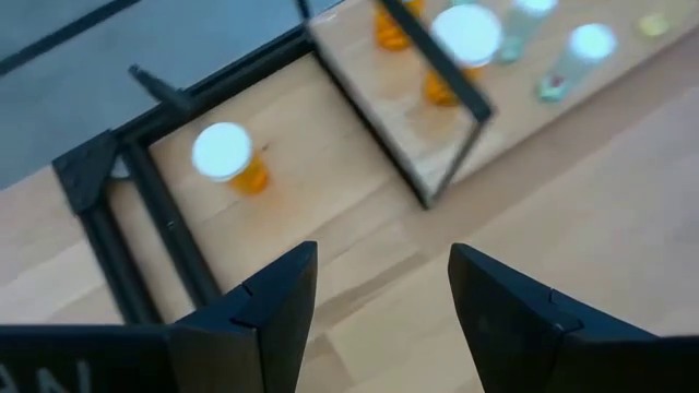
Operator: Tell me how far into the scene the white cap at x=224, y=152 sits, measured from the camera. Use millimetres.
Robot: 268 mm.
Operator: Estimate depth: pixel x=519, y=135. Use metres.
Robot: 0.284 m.
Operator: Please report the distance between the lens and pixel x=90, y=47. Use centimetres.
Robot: 143.7 cm.
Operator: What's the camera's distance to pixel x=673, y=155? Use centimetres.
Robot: 31.9 cm.
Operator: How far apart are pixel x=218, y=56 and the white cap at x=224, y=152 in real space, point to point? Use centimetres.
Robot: 124.6 cm.
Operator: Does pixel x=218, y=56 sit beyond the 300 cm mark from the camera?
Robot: No.
